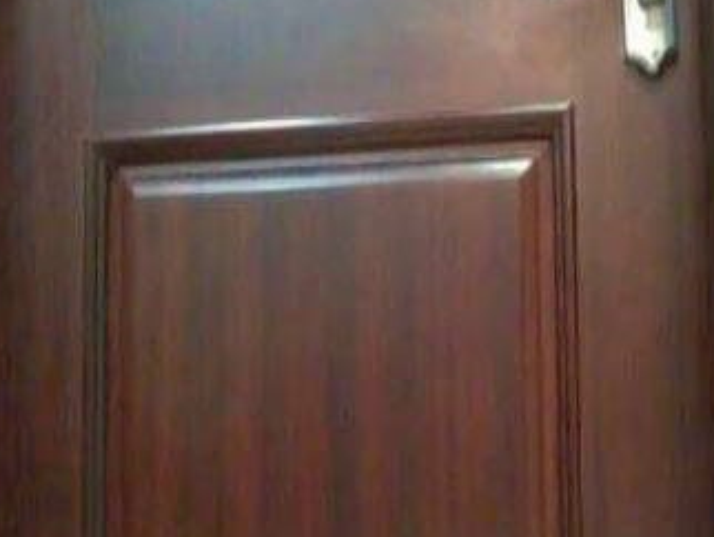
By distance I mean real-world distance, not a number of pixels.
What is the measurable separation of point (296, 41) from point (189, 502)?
331 millimetres

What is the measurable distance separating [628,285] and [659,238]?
4.1 centimetres

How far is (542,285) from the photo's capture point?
620 millimetres

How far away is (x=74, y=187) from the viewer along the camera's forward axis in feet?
2.35

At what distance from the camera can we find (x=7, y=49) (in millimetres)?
745

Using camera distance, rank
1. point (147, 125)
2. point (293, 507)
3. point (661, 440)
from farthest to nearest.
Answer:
point (147, 125) → point (293, 507) → point (661, 440)

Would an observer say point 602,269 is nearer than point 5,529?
Yes

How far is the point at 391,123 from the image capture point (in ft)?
2.18

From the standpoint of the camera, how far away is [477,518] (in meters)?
0.61

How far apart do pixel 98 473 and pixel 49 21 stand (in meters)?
0.33

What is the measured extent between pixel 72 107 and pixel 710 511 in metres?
0.64

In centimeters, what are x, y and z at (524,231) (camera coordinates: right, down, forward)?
(14.8, -2.4, 62.9)

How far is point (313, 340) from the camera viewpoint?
654 mm

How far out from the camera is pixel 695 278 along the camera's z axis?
0.59 m

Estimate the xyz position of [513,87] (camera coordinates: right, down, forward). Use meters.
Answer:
(0.141, -0.120, 0.648)

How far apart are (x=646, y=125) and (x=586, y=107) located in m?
0.05

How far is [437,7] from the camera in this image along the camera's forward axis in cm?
67.1

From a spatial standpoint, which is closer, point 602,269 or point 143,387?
point 602,269

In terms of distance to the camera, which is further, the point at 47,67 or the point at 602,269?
the point at 47,67

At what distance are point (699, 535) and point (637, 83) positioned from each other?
29.8 cm

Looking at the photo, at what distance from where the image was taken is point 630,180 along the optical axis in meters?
0.62

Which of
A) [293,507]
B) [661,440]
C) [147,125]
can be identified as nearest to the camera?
[661,440]

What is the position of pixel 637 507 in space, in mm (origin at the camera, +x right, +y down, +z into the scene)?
(238, 151, 580)
